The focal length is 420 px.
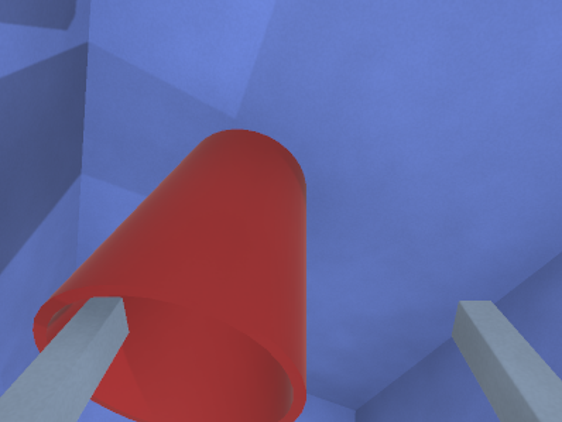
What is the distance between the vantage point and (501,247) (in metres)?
0.159

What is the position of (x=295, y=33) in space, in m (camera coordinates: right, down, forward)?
(0.004, -0.050, 0.126)

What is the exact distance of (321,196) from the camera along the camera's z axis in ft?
0.519

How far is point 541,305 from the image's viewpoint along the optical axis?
152 millimetres

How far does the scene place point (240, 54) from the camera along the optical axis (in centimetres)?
13.2

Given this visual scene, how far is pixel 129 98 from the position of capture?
0.147 meters

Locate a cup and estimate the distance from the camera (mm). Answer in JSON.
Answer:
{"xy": [218, 268], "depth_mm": 85}

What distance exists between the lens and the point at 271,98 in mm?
139

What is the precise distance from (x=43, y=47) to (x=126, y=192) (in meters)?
0.068

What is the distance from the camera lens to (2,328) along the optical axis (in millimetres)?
149

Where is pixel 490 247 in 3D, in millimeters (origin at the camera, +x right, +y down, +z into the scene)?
(81, 15, 159)

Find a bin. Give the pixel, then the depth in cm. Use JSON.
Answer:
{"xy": [405, 131], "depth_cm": 13.8}

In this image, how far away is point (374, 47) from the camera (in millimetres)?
125
